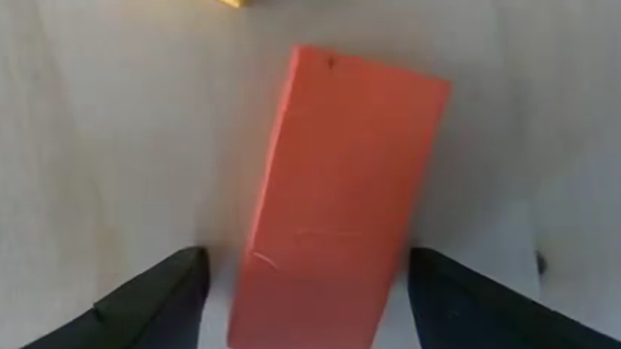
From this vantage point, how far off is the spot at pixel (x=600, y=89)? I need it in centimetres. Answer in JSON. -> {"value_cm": 10.4}
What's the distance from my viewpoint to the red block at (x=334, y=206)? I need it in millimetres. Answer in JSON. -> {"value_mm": 91}
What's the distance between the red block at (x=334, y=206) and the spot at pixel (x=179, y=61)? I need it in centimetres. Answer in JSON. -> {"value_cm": 4.1}
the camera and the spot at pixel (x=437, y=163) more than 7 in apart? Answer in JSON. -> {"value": false}
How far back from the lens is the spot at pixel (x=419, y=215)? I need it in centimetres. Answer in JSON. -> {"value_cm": 10.6}
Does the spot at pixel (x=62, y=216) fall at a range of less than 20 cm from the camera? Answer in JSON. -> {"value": true}
